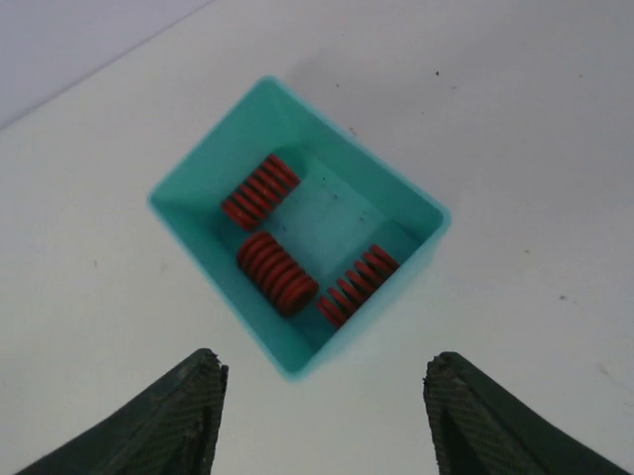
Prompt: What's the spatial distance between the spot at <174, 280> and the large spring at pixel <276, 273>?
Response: Approx. 9.9 cm

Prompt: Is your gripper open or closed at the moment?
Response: My gripper is open, with its two fingers spread apart.

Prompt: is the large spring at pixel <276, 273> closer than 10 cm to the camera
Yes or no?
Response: No

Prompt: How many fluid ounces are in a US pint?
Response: There are 16 US fluid ounces in a US pint.

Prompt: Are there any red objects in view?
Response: Yes, there are red ribbed objects in view.

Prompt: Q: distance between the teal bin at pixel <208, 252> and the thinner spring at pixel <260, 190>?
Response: Approx. 5.8 cm

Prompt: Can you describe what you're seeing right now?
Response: I see a teal bin holding three red ribbed pieces on a pale, speckled surface, with my two dark gripper fingers at the bottom edge.

